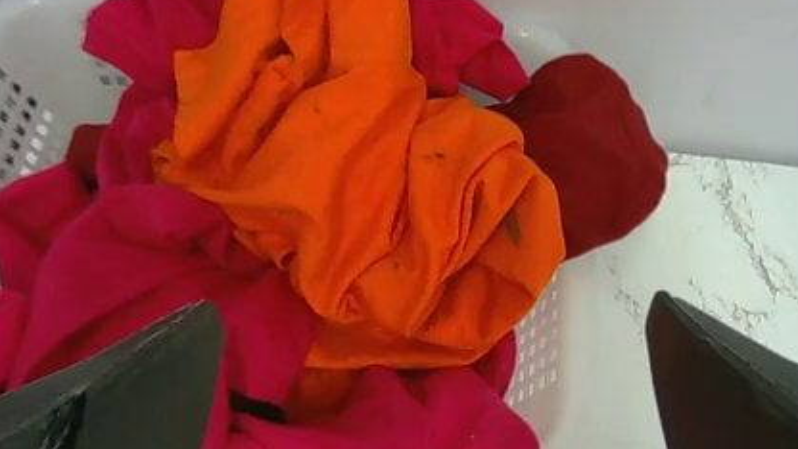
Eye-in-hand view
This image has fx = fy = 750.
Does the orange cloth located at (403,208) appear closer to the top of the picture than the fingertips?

yes

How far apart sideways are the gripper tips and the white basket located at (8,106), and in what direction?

left: 0.243 metres

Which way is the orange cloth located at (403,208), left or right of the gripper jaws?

left

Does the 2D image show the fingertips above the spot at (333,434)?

yes

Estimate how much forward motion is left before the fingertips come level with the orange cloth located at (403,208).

0.150 metres

